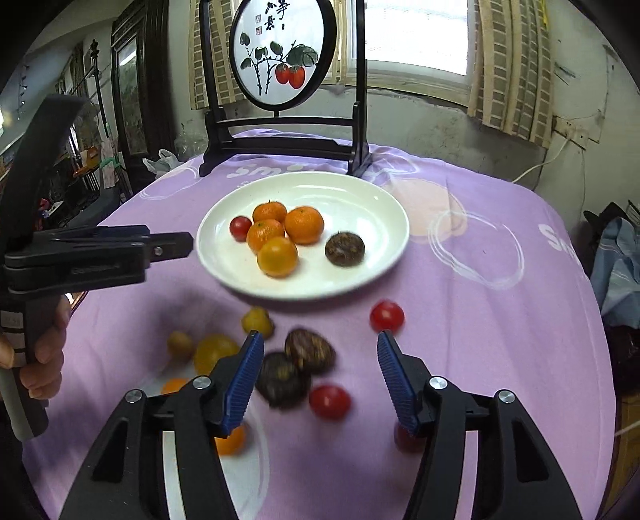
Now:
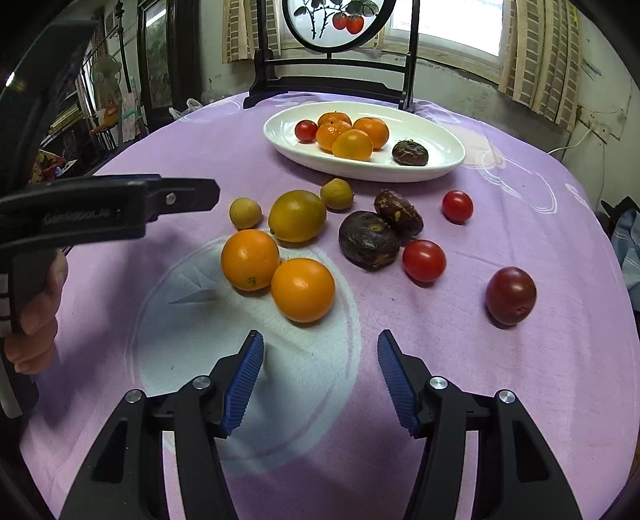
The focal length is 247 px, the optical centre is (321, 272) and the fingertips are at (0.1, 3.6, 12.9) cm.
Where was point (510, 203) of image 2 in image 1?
[460, 291]
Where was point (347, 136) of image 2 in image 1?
[270, 247]
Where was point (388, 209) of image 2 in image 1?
[292, 357]
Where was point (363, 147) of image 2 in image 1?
[287, 258]
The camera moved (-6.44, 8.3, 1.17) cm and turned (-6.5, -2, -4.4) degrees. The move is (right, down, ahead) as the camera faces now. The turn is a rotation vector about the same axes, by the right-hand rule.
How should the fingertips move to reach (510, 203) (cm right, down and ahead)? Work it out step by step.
Match in image 1: (460, 291)
Lens distortion: too large to triangulate
Estimated depth: about 21.7 cm
Right of the camera: about 22.1 cm
Down from the camera: about -8.0 cm
From the fingertips = (right, down, depth) - fingertips = (22.1, -8.0, 21.7) - (0.1, 3.6, 12.9) = (22.0, -11.6, 8.8) cm
Between the fingers? no
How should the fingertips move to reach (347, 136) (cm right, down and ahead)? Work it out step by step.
Match in image 1: (270, 247)
Lens distortion: too large to triangulate
Estimated depth: about 21.8 cm
Right of the camera: about 2.6 cm
Down from the camera: about -13.5 cm
From the fingertips = (right, down, depth) - fingertips = (2.6, -13.5, 21.8) - (0.1, 3.6, 12.9) = (2.5, -17.1, 8.9) cm
Between the fingers? no
